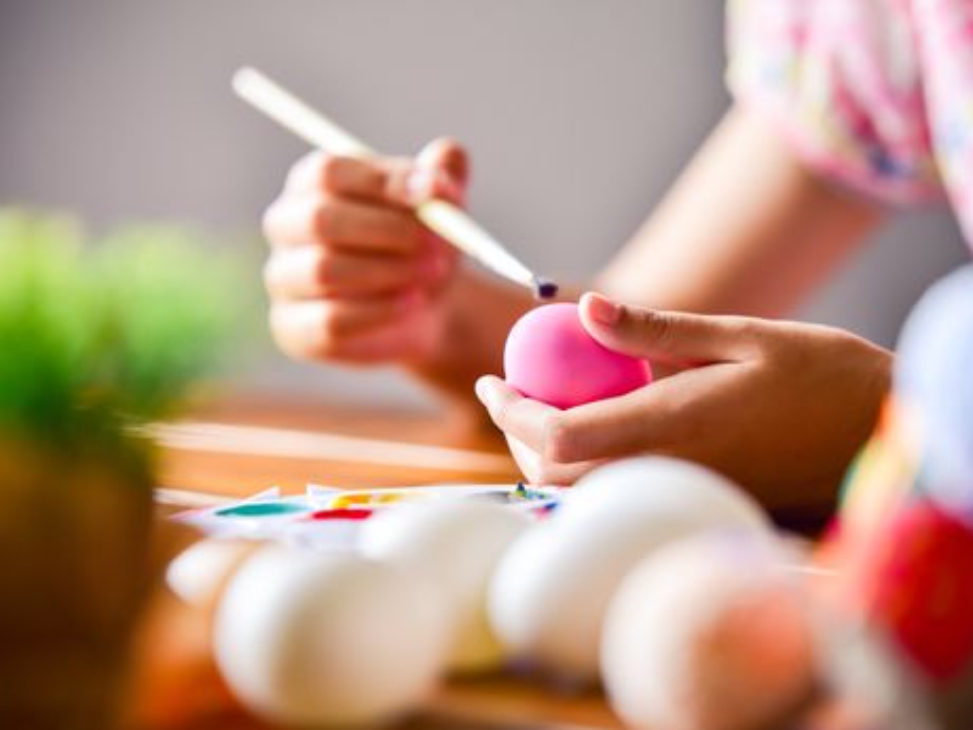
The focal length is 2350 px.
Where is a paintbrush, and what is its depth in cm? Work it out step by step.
Pixel: (350, 144)
Endpoints: (235, 73), (553, 297)
Apparent size = √((553 - 235)² + (297 - 73)²) = 389 px
Physical size ≈ 17.1 cm
Distance = focal length · physical size / apparent size = 2350 · 17.1 / 389 = 103.3 cm
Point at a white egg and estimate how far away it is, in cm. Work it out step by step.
Pixel: (603, 553)
Endpoints: (498, 635), (709, 470)
Apparent size = √((709 - 498)² + (635 - 470)²) = 268 px
Physical size ≈ 6.6 cm
Distance = focal length · physical size / apparent size = 2350 · 6.6 / 268 = 57.9 cm
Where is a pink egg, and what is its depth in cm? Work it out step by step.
Pixel: (565, 360)
Endpoints: (508, 341), (646, 384)
Apparent size = √((646 - 508)² + (384 - 341)²) = 145 px
Physical size ≈ 4.7 cm
Distance = focal length · physical size / apparent size = 2350 · 4.7 / 145 = 76.2 cm
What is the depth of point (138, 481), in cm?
52.1
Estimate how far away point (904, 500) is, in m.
0.534
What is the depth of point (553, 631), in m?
0.574
